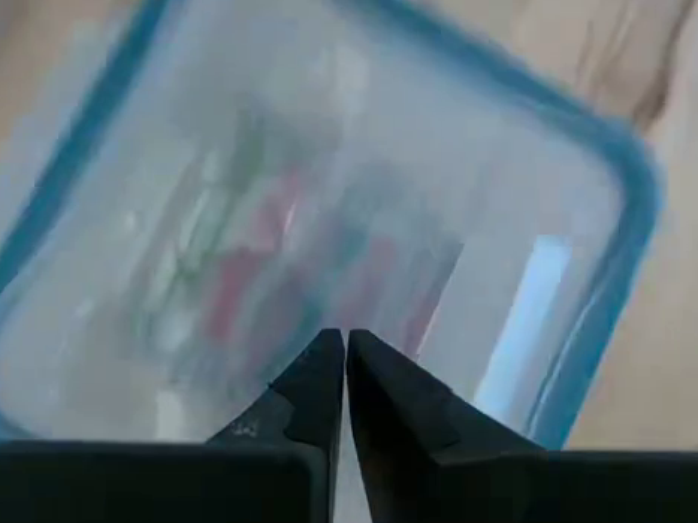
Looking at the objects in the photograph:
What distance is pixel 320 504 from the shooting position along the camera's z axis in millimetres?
35

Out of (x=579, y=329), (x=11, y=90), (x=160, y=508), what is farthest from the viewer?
(x=579, y=329)

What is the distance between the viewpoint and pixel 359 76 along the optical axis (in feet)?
0.767

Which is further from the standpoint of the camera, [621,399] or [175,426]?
[621,399]

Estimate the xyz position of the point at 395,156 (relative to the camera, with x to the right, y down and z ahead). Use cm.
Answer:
(2.1, -5.0, 23.6)

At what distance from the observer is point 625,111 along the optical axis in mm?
267

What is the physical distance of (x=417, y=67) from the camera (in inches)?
9.49

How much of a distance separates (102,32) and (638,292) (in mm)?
289

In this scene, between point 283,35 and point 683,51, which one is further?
point 683,51

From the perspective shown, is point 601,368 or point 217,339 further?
point 601,368

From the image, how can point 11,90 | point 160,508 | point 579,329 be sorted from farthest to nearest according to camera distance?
point 579,329, point 11,90, point 160,508

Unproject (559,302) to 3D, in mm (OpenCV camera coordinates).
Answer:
(104, 21, 252)

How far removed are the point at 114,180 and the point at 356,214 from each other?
110 mm

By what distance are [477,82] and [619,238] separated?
0.355ft

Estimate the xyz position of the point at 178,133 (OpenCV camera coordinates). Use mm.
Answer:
(-77, -57, 211)

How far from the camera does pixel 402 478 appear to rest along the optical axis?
6.9cm

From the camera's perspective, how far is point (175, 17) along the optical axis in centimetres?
21.4

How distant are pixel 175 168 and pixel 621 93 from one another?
0.755ft

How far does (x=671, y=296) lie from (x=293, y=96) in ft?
0.720

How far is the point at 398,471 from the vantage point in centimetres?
7.2

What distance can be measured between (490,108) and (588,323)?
11.9 centimetres

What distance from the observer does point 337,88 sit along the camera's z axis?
231 millimetres

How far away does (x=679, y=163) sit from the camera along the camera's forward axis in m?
0.272
